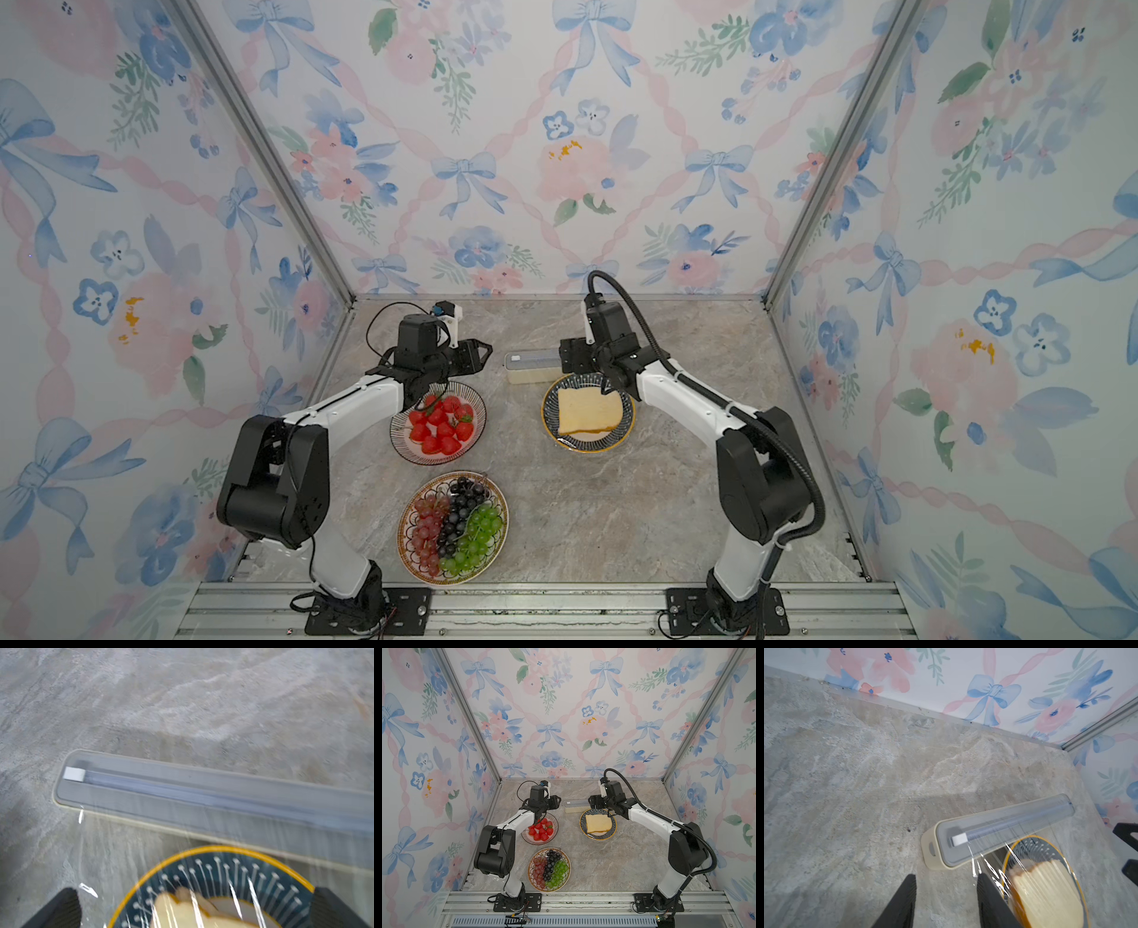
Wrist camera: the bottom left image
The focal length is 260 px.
How far does the hand need to go straight ahead to be even with the plastic wrap located at (206, 926)?
A) 5.8 cm B) 10.1 cm
A
how much left or right till im lined up with the plastic wrap located at (206, 926)
[cm]
right: 0.4 cm
For the plastic wrap located at (206, 926), give the up-or-down offset from the gripper's boresight in the wrist image.
A) down: 10.8 cm B) up: 10.8 cm
A
